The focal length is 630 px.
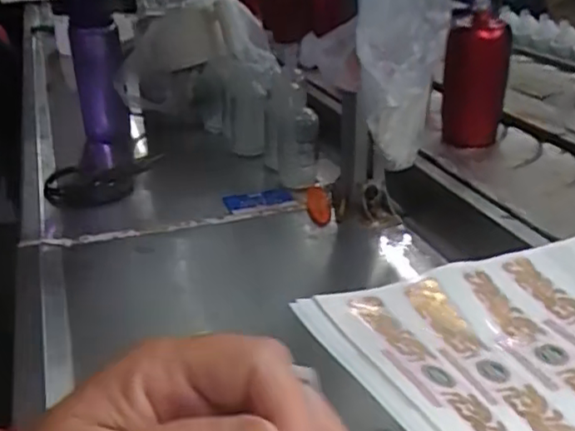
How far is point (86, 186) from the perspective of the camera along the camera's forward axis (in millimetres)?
816

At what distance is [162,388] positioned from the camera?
194mm

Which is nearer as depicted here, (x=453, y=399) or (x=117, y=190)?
(x=453, y=399)

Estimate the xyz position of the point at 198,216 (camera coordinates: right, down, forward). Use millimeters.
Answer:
(-103, 1, 735)

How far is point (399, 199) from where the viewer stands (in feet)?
2.664

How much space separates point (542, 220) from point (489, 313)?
1.062ft

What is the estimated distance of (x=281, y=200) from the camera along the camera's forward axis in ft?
2.620

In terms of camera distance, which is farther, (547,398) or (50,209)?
(50,209)

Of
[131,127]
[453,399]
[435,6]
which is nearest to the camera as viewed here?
[453,399]

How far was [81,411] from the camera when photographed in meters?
0.192

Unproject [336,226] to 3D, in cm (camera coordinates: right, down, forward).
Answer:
(5.7, 1.3, 73.2)

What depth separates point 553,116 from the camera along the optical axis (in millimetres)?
896

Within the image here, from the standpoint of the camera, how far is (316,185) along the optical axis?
824 millimetres

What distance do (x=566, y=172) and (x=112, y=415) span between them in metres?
0.733

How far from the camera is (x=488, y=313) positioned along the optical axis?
0.465 m

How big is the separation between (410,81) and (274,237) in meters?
0.298

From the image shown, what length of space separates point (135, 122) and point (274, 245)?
0.391 metres

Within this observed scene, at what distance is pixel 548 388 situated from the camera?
15.80 inches

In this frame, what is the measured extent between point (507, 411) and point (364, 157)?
39.0 cm

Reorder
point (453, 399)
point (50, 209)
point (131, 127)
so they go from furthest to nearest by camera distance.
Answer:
point (131, 127)
point (50, 209)
point (453, 399)

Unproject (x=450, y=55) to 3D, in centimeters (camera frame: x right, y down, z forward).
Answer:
(22.0, -21.6, 85.7)

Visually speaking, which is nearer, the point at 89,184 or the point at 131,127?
the point at 89,184

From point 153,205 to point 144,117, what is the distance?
242mm
